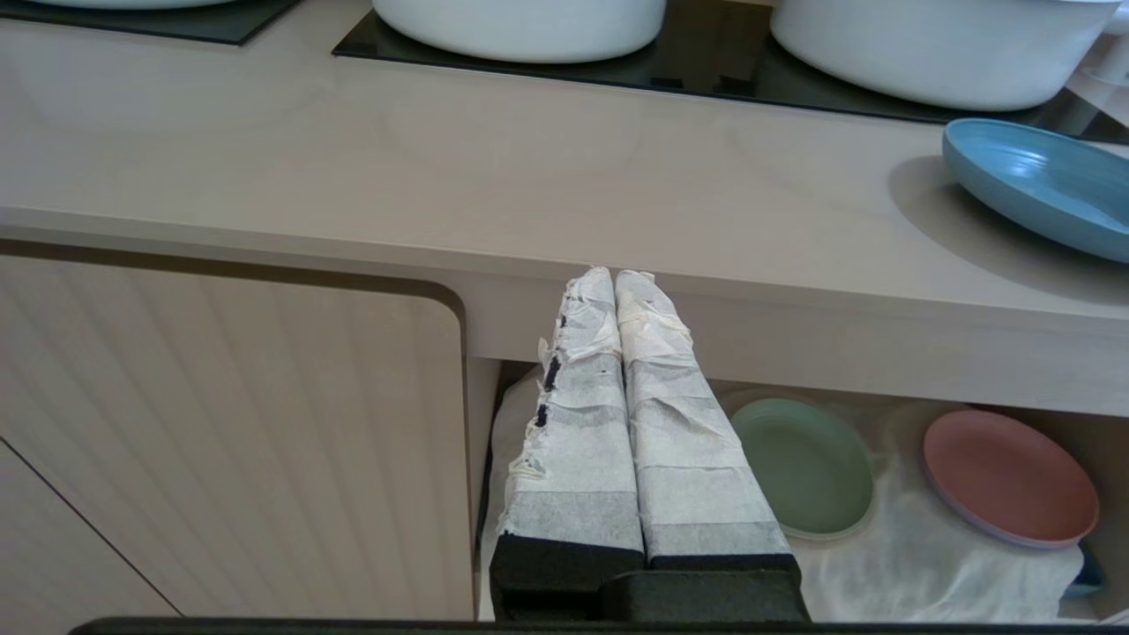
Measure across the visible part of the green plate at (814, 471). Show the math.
Physical size: about 18.9 cm
Edges: (781, 397), (842, 531)
Size in the image = sqrt((842 - 781)^2 + (531 - 397)^2) = 147 px
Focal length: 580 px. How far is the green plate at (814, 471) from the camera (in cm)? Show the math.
Depth = focal length * physical size / size in the image = 580 * 18.9 / 147 = 74.6 cm
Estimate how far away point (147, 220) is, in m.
0.34
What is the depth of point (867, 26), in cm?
57.0
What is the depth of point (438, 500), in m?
0.54
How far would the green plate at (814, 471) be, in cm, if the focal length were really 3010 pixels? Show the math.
Depth = focal length * physical size / size in the image = 3010 * 18.9 / 147 = 387.0 cm
